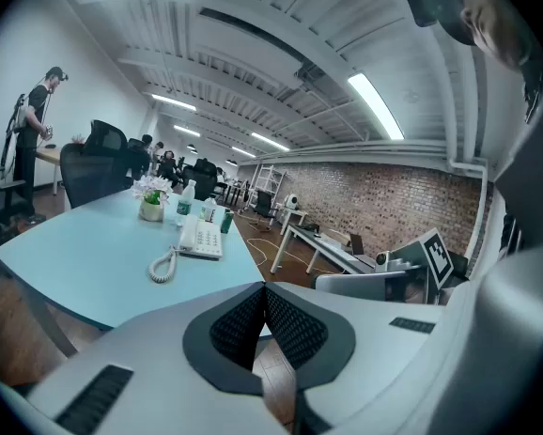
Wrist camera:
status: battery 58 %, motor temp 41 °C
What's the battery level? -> 58 %
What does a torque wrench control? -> How tightly a bolt is turned
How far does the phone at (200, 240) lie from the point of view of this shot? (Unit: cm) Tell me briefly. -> Estimated at 51 centimeters.
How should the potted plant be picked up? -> Gently, by the pot, keeping it upright
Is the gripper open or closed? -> Nearly closed, fingertips together
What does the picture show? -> A fisheye view from a gripper in an open office, with a corded phone, a potted plant and bottles on a light blue table, people in the background and a brick wall.
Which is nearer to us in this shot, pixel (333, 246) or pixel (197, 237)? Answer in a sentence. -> Pixel (197, 237) is closest.
